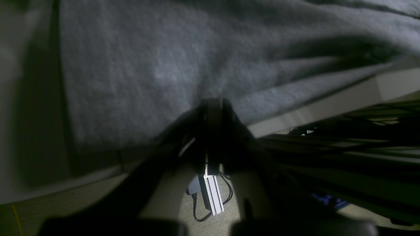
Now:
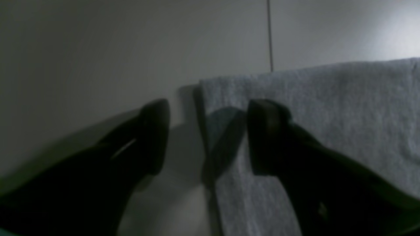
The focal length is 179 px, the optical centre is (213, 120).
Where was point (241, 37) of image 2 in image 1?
out of view
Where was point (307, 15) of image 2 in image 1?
out of view
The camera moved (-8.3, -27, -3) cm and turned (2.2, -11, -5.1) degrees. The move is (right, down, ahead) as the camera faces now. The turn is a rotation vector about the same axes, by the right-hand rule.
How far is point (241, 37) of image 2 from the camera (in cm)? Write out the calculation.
In image 1: out of view, so can't triangulate
Depth ≈ 12.1 cm
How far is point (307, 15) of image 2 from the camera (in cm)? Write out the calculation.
In image 1: out of view, so can't triangulate
Depth ≈ 12.5 cm
